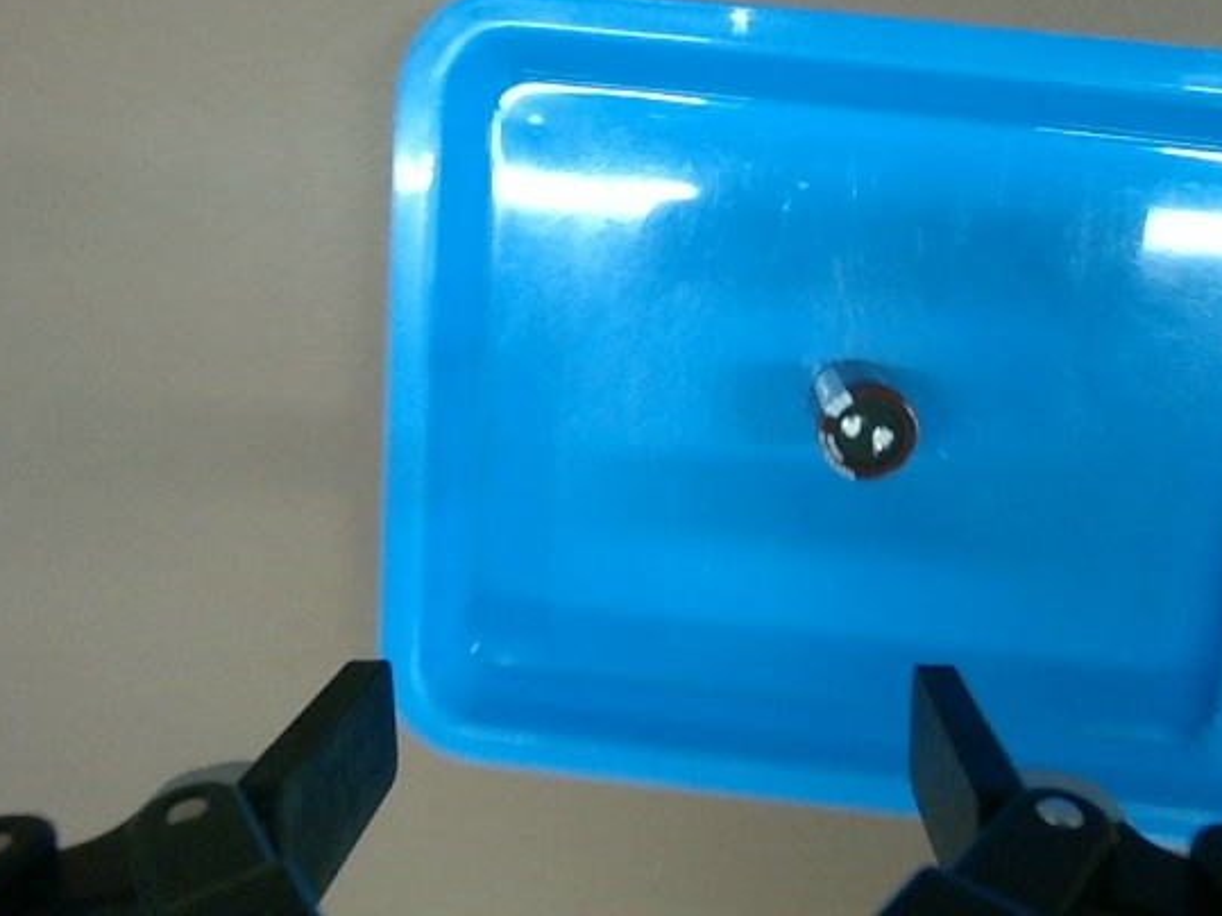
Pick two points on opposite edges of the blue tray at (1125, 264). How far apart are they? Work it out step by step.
Physical size ≈ 26.8 cm
Opposite edges: (855, 804), (932, 26)
Size in the image = √((932 − 855)² + (804 − 26)²) = 782 px
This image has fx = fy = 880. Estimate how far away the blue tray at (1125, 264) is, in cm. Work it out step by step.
Depth = focal length × physical size / size in the image = 880 × 26.8 / 782 = 30.2 cm
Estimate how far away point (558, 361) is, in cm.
32.0
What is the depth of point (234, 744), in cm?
35.4
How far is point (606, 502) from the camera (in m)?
0.329
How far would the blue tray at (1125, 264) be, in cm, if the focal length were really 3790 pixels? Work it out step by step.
Depth = focal length × physical size / size in the image = 3790 × 26.8 / 782 = 129.9 cm
